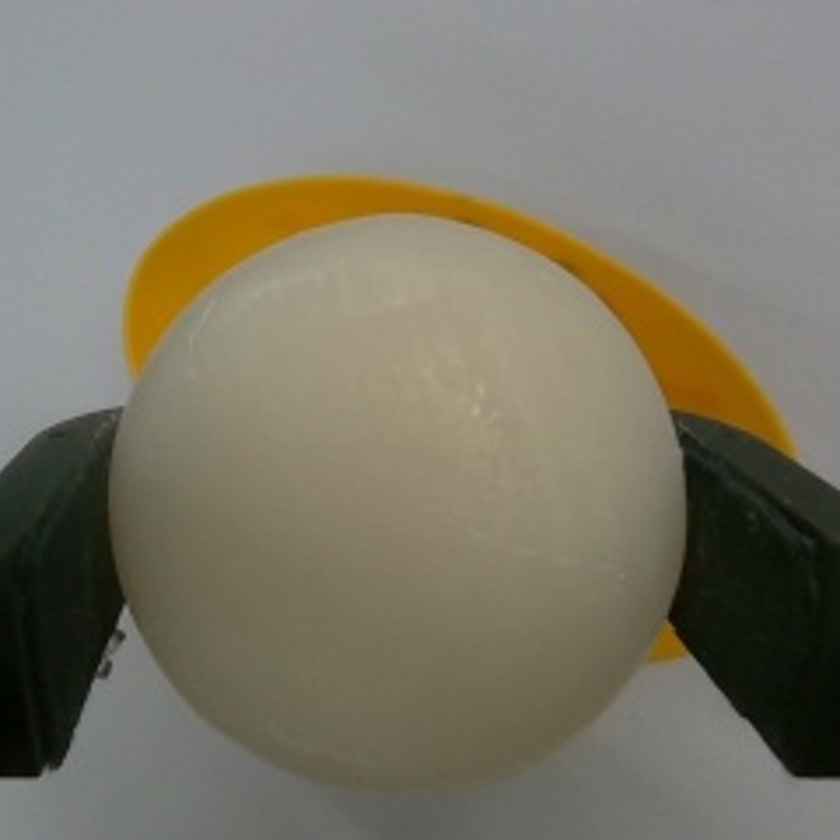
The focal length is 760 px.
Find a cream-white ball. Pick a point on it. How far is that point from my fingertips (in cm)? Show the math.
Where the fingertips would meet: at (384, 463), depth ~ 11.2 cm
Cream-white ball: at (400, 495), depth ~ 7.6 cm
Forward = object depth - fingertip depth = 7.6 - 11.2 = -3.6 cm
Right of the fingertips ~ -0.1 cm
Down from the fingertips ~ 0.1 cm
Straight-line distance = sqrt(forward**2 + right**2 + down**2) = sqrt((-3.6)**2 + (-0.1)**2 + 0.1**2) = 3.6 cm
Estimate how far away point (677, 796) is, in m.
0.159
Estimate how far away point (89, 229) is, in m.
0.228
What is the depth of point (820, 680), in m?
0.068
